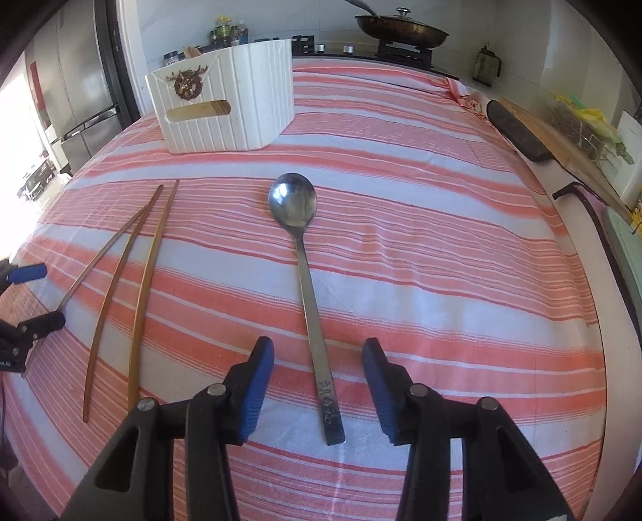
distance camera the long steel spoon at <306, 289>
I need it in centimetres. Number only.
Answer: 14.5
So how far away from us is the point at <462, 411> in this picture (centimetres)? Number only.
Answer: 6.6
Distance from the striped cloth at <441, 240> to the long steel spoon at <306, 289> (centimetres)? Number only.
Answer: 10.6
In terms of depth, which comes first from the camera: the point at <369, 234> or the point at <504, 171>?
Answer: point at <369, 234>
The point at <159, 223> vs the point at <315, 281>, which is nearer the lens?
Answer: point at <315, 281>
What's the depth of the striped cloth at <441, 240> in this frame (centimetres)? Number only.
Answer: 16.5
How far is the point at <303, 388> from where the picture was taken (centimetres)? Number only.
Answer: 11.3
